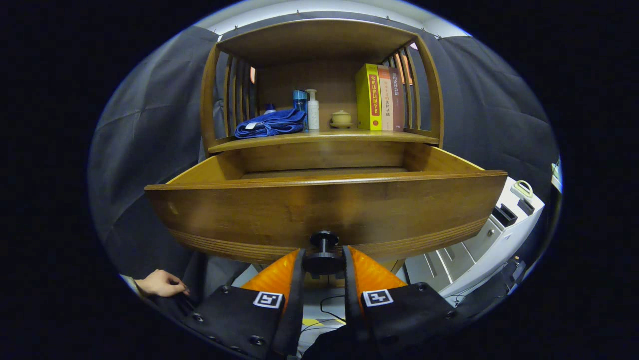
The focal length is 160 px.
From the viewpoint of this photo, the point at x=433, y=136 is 323 mm away.
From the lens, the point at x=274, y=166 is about 483 mm away.
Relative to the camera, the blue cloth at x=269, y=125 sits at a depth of 389 mm.
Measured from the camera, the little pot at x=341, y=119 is 556 mm away.
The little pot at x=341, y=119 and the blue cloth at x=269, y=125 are 285 mm apart.
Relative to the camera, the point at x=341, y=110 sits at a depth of 616 mm.
